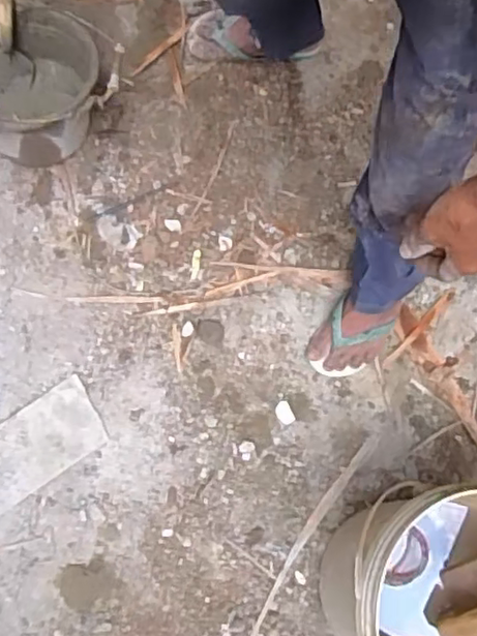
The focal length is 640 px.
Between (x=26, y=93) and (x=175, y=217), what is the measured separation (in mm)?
395

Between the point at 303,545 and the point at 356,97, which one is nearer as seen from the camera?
the point at 303,545

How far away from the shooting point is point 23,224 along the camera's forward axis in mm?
1281

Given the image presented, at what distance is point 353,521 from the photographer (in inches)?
45.48

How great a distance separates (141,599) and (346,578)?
380mm

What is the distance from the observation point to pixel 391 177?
706mm

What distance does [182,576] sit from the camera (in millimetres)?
1200

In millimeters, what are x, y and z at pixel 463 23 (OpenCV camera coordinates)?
(188, -247, 529)

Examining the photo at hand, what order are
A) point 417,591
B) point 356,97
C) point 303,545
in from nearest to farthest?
point 417,591 → point 303,545 → point 356,97

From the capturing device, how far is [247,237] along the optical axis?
1265 mm

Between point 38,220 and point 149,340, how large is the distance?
0.34 m

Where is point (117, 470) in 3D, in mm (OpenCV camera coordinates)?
(-230, 288, 1224)

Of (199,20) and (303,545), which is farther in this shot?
(199,20)

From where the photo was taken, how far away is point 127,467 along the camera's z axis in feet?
4.01

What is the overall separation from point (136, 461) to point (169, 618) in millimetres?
285

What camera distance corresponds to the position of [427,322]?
1.22 meters

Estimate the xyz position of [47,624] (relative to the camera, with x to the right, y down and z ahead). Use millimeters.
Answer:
(-354, 564, 1201)

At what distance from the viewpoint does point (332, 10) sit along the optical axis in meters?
1.31

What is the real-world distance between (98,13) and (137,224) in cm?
48.1

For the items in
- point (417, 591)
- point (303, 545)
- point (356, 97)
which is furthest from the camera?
point (356, 97)

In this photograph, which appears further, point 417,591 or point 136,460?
point 136,460

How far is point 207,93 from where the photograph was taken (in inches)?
51.40

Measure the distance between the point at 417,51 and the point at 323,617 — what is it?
3.196 feet
